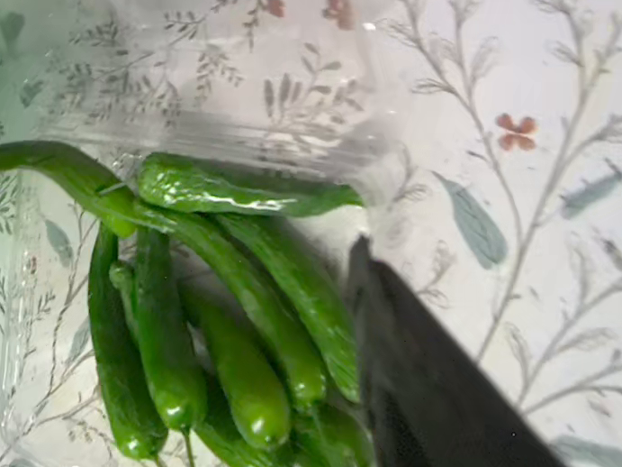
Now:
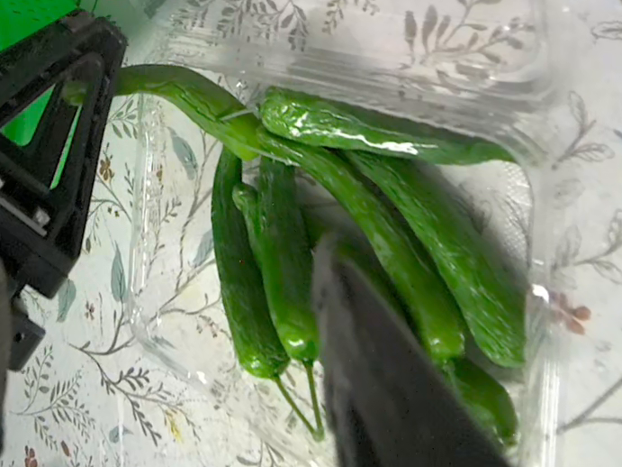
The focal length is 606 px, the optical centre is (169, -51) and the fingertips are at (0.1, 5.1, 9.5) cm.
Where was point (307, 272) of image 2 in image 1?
[185, 337]
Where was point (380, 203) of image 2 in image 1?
[248, 260]
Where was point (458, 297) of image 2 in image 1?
[318, 339]
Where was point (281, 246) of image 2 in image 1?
[158, 316]
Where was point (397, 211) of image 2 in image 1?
[263, 266]
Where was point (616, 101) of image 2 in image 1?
[431, 146]
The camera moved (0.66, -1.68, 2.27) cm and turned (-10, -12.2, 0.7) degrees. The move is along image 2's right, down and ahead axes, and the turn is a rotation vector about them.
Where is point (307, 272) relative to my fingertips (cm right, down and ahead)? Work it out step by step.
Same point in image 1: (185, 337)
Lens distortion: small
Corrected for the turn = (185, 337) rotated by (10, 12.2, -0.7) degrees = (314, 209)
Disparity in y = 209 - 272 = -63 px
Pixels from centre = 209 - (-51) = 260 px
Depth = (focal length * move down - pixels from centre * move ahead) / disparity = (606 * (-1.68) - 260 * 2.27) / (-63) = (-1018.08 - 590.2) / (-63) = -1608.28 / (-63) = 25.5 cm
Right of the camera: about 5.8 cm
Down from the camera: about 12.7 cm
Offset = (right, down, depth) - fingertips = (5.8, 12.7, 25.5) - (0.1, 5.1, 9.5) = (5.7, 7.6, 16.0) cm
If I closed now, would that point be between the fingertips? no
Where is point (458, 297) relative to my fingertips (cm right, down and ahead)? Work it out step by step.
Same point in image 1: (318, 339)
Lens distortion: small
Corrected for the turn = (318, 339) rotated by (10, 12.2, -0.7) degrees = (448, 223)
Disparity in y = 223 - 297 = -74 px
Pixels from centre = 223 - (-51) = 274 px
Depth = (focal length * move down - pixels from centre * move ahead) / disparity = (606 * (-1.68) - 274 * 2.27) / (-74) = (-1018.08 - 621.98) / (-74) = -1640.06 / (-74) = 22.2 cm
Right of the camera: about 10.6 cm
Down from the camera: about 11.9 cm
Offset = (right, down, depth) - fingertips = (10.6, 11.9, 22.2) - (0.1, 5.1, 9.5) = (10.5, 6.8, 12.7) cm
If I closed now, would that point be between the fingertips? no
